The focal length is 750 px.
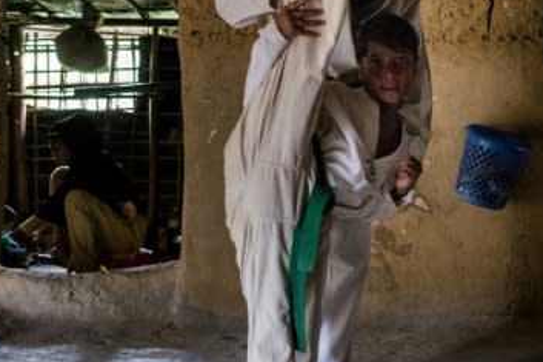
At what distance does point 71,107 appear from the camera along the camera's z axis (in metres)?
9.65

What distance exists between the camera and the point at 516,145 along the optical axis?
3.42 meters

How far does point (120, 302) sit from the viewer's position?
13.3 ft

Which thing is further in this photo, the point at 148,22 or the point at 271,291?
the point at 148,22

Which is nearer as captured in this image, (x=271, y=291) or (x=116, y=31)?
(x=271, y=291)

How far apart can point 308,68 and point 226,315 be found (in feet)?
7.10

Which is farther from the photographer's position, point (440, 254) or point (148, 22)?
point (148, 22)

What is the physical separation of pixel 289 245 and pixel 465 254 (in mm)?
1988

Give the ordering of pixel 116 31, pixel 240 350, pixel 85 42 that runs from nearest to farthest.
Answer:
pixel 240 350, pixel 85 42, pixel 116 31

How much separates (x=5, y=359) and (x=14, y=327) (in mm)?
502

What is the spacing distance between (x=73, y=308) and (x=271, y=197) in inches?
89.9

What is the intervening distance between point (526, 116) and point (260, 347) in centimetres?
231

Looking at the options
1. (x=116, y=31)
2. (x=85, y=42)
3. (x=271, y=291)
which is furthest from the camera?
(x=116, y=31)

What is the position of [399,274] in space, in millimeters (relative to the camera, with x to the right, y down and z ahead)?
(659, 481, 3855)

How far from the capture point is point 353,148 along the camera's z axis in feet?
7.25

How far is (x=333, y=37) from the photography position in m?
2.03

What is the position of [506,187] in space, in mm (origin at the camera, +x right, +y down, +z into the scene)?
(1125, 31, 3511)

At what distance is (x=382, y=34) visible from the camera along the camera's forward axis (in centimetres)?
229

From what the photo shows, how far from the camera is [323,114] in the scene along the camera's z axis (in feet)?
7.33

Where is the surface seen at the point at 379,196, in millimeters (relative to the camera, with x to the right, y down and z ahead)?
(342, 48, 2361)

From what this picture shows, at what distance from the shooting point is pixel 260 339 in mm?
2067

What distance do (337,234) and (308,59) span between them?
693mm

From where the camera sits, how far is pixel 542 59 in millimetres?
3754
